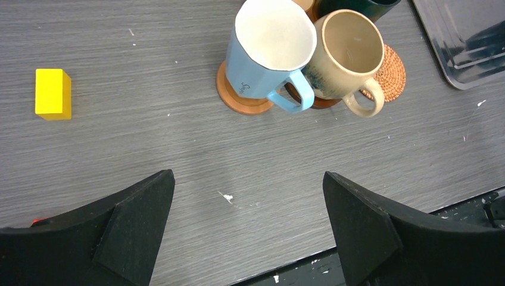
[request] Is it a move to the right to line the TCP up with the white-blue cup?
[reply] yes
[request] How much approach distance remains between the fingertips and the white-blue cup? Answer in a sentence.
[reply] The white-blue cup lies ahead of the gripper tips, along the gripper axis, by 14.7cm.
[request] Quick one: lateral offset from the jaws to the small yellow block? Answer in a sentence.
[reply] The lateral move that lines the hand up with the small yellow block is 21.0cm left.
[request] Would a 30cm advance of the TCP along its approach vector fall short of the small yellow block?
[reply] no
